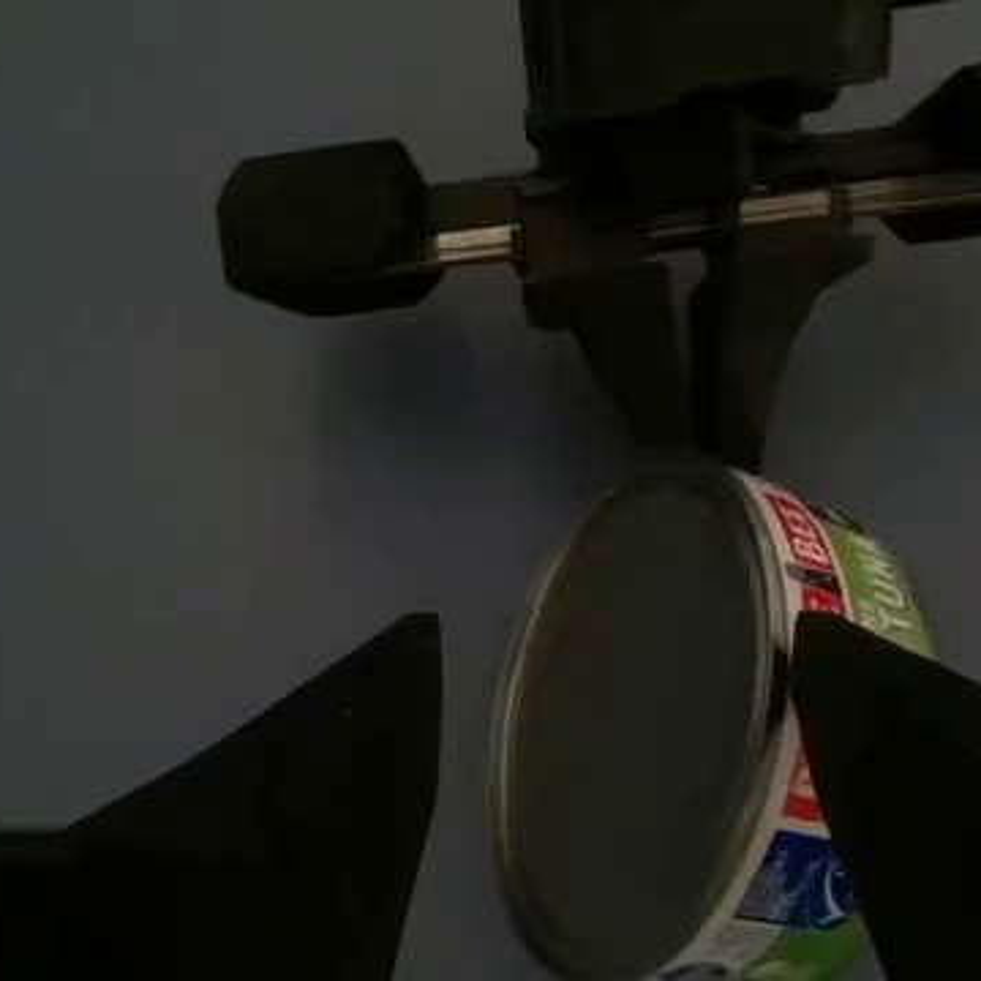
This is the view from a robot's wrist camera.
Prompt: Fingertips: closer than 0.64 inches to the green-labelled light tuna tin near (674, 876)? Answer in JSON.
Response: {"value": false}

